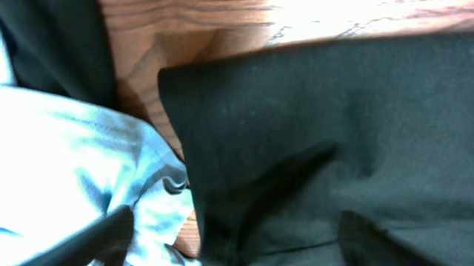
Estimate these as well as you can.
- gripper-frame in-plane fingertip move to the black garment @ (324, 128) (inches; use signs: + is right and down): (2, -1)
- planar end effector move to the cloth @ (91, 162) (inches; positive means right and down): (-3, 0)
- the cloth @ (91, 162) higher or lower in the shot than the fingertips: higher
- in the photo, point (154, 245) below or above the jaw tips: below
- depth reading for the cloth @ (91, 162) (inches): 5
